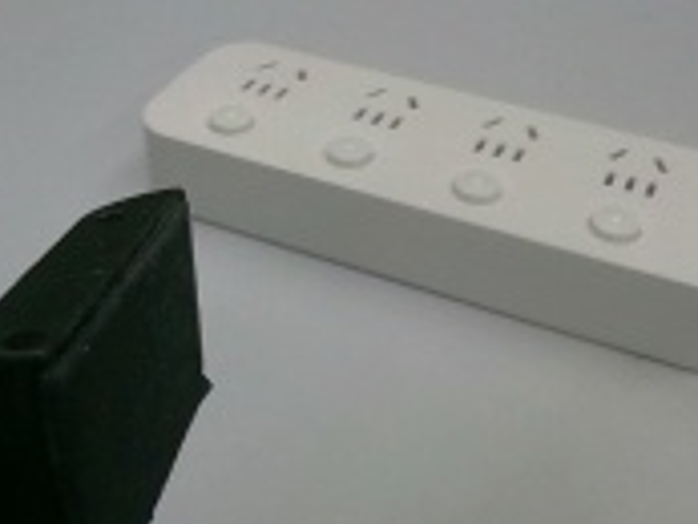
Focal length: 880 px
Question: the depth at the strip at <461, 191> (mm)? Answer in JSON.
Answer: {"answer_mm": 259}

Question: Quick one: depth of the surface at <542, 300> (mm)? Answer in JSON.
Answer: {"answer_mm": 256}

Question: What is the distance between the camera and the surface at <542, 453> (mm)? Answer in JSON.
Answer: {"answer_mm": 227}

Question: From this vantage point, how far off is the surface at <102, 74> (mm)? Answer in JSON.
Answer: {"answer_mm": 376}

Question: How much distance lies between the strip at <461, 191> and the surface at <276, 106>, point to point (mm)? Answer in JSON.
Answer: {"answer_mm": 76}

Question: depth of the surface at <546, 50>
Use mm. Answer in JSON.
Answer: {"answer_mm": 392}

